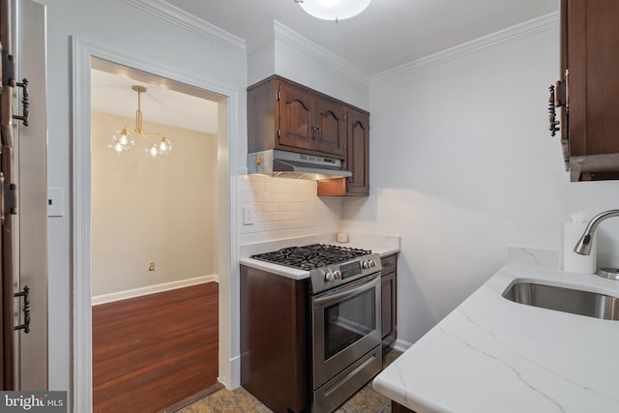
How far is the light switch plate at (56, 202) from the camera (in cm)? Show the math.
Opposite edges: (56, 187), (56, 217)
Real size: about 14.4 cm
Apparent size = 217 - 187 = 30 px
Focal length: about 300 px
Distance from the camera = focal length * real size / apparent size = 300 * 14.4 / 30 = 144.0 cm
